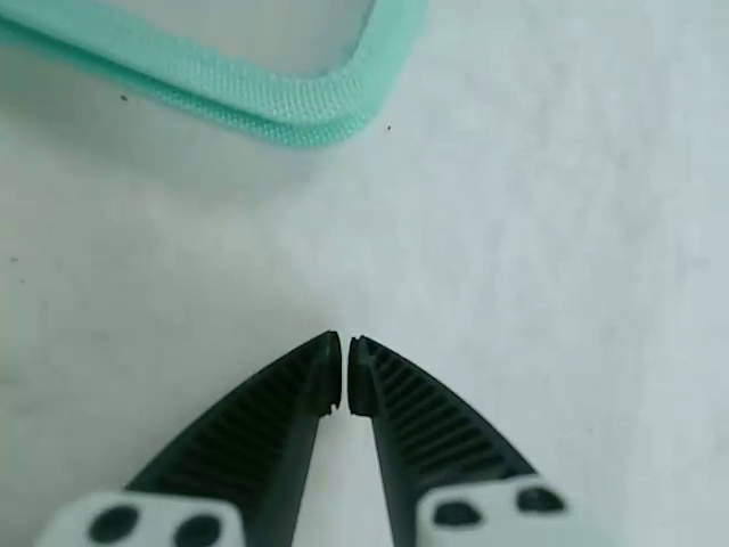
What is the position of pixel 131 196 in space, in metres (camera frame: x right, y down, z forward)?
(-0.074, -0.023, 0.156)

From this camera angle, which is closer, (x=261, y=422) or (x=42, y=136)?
(x=261, y=422)

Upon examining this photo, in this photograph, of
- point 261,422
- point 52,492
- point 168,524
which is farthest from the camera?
point 52,492

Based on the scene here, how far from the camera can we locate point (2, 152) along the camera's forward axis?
0.147 metres

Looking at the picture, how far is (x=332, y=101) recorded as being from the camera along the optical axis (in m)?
0.164

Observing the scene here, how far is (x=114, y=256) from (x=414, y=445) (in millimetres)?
109

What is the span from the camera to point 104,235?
0.154 meters

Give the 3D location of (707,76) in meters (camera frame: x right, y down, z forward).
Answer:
(0.133, -0.079, 0.206)

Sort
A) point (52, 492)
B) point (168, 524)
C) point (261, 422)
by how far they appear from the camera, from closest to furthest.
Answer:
1. point (168, 524)
2. point (261, 422)
3. point (52, 492)

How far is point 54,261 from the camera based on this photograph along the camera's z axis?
0.151 metres

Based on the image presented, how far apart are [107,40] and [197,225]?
0.060 m

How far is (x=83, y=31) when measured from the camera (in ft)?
0.495

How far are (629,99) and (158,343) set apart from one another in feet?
0.621

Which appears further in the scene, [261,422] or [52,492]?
[52,492]

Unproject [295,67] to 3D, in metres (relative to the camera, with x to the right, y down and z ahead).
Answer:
(-0.026, -0.066, 0.165)

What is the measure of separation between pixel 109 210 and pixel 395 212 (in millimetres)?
89

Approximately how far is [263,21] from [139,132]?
2.06 inches

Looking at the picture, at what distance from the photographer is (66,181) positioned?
15.3 cm

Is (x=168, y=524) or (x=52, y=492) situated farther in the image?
(x=52, y=492)

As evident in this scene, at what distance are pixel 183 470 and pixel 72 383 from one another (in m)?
0.082

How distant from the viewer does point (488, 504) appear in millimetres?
77

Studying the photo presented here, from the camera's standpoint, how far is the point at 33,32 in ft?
0.501

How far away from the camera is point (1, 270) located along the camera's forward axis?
0.481 ft
